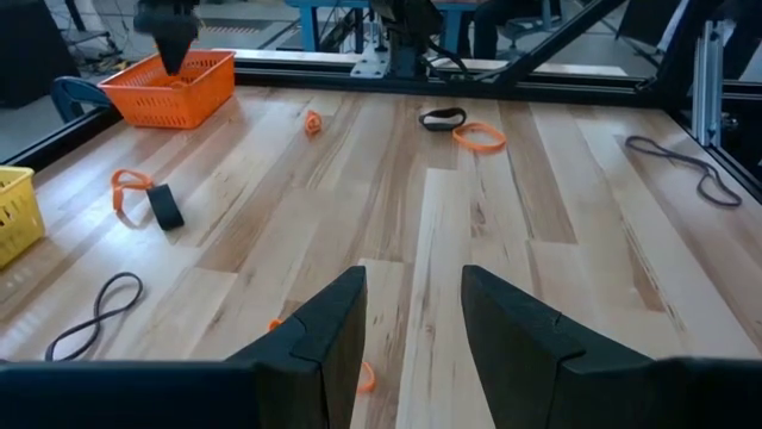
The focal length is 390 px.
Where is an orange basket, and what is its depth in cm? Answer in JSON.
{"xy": [160, 100], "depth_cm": 44.9}
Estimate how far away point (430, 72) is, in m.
0.577
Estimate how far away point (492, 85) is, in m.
0.547
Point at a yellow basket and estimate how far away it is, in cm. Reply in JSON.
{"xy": [22, 227], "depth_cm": 30.3}
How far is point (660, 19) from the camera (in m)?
3.166
